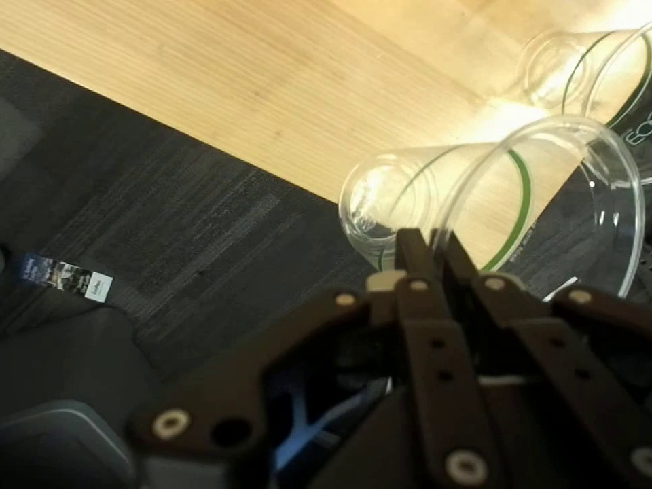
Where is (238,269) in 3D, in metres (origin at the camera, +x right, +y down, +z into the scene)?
(-0.250, 0.073, 1.443)

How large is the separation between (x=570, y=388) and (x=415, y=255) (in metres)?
0.074

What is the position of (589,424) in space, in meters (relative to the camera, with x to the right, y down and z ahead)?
(0.041, 0.028, 0.076)

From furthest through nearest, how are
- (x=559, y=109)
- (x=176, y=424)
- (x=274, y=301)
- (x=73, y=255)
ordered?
(x=274, y=301) → (x=73, y=255) → (x=559, y=109) → (x=176, y=424)

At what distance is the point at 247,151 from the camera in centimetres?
36.3

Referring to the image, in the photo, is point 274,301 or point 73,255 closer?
point 73,255

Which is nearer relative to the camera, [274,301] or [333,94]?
[333,94]

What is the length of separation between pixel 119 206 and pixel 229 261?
323 mm

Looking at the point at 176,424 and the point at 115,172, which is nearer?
the point at 176,424

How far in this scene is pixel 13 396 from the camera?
109.1 centimetres

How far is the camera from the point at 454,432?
0.247 ft

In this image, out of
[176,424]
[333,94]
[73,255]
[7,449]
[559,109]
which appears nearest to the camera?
[176,424]

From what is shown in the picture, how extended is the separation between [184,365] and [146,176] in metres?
0.624

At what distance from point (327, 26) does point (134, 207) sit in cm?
110.1

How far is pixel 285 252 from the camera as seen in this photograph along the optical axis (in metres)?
1.434

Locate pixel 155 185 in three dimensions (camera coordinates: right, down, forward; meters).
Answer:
(-0.435, -0.151, 1.289)

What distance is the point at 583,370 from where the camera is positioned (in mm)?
89

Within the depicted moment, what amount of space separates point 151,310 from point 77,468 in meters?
0.484

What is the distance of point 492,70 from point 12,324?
1504 millimetres

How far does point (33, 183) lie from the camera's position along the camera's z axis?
124.6 cm

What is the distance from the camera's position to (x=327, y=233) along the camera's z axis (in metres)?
1.422

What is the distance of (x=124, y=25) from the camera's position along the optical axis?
1.032ft

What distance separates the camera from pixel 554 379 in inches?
3.40
